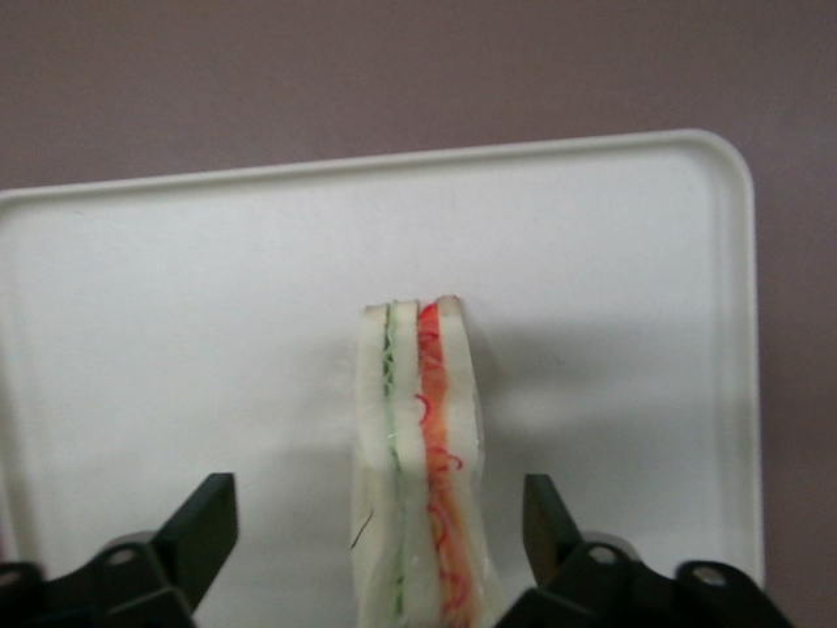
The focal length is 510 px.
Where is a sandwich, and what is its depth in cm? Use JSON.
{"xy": [419, 458], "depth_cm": 17.3}
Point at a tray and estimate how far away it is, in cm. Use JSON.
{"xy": [196, 327], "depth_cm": 24.8}
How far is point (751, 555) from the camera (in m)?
0.274
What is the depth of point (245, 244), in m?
0.245
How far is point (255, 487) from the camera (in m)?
0.257
